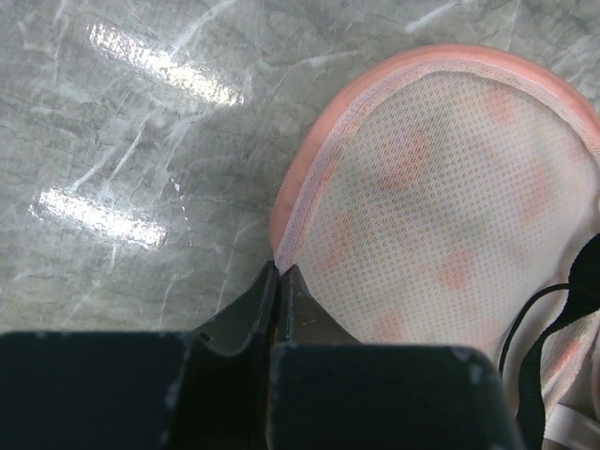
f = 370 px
What depth does the camera see the spot at x=330, y=427 at (cm)? Approximately 2.9 centimetres.
What's the range from the camera to the spot at x=381, y=310 (cm)? Approximately 17.6 centimetres.
How far away does the spot at x=296, y=130 sit from the point where this was shot (cm)? Approximately 15.2 centimetres.
Estimate how far from the lens the spot at x=531, y=142 is. [cm] Approximately 16.8 centimetres.
